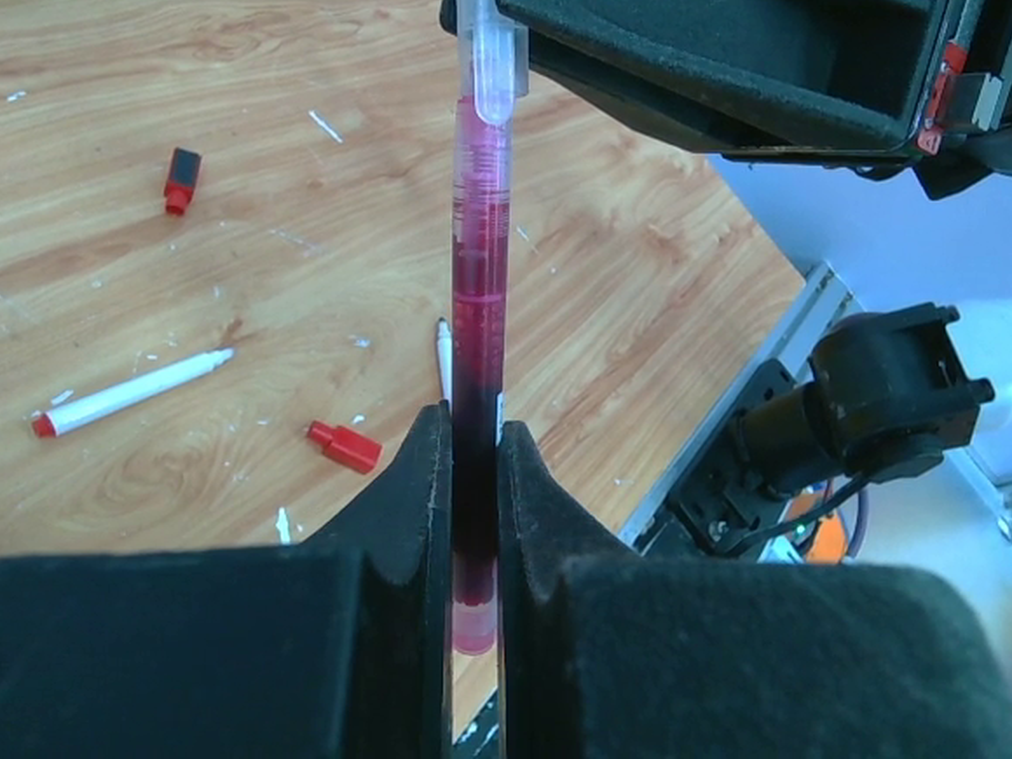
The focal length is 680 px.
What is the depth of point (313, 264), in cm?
35.9
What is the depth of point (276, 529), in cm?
28.8
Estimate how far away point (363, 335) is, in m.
0.356
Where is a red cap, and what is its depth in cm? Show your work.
Pixel: (344, 445)
Edge pixels: (309, 428), (376, 461)
Size in the image = sqrt((376 - 309)**2 + (461 - 428)**2) = 75 px
Physical size ~ 3.4 cm
Depth = focal length * physical size / size in the image = 680 * 3.4 / 75 = 30.8 cm
